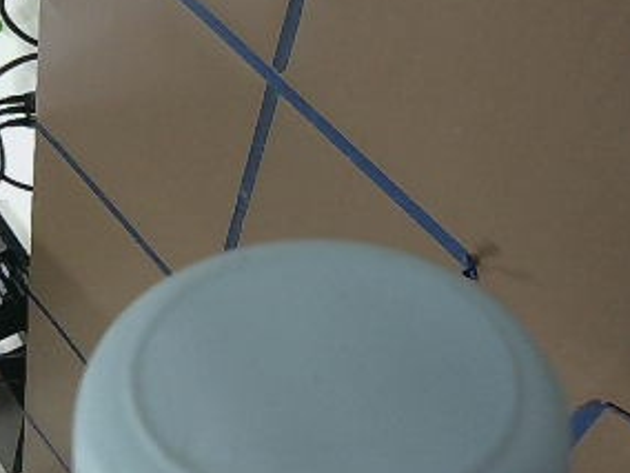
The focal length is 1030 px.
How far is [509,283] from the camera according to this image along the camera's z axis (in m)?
0.513

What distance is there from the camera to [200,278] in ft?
0.408

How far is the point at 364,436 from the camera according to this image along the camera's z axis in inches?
4.27

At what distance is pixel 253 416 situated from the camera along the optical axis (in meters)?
0.110

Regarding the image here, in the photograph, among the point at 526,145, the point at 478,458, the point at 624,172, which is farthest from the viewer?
the point at 526,145

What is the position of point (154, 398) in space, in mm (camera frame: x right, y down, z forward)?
(-17, 17, 111)

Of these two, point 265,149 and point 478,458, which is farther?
point 265,149

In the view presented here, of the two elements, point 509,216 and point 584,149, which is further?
point 509,216

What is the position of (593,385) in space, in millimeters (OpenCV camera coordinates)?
(130, 70, 501)

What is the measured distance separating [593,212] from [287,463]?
0.372 m

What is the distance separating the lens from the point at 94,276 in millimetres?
890

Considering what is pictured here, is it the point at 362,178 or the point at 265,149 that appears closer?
the point at 362,178

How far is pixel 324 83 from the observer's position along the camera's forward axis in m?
0.551

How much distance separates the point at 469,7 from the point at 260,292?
35.8cm

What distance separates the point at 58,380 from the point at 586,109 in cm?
76.6

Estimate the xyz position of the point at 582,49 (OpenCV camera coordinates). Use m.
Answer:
(0.107, -0.075, 0.424)

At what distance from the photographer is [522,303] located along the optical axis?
0.513 m

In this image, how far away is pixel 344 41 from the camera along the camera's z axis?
52.5 cm

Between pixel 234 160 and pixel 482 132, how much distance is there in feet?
0.683

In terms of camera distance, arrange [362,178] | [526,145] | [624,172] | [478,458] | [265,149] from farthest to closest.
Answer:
[265,149] > [362,178] > [526,145] > [624,172] > [478,458]

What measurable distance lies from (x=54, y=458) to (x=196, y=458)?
114.2 cm

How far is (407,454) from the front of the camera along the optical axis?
107mm

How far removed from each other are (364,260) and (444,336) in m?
0.015
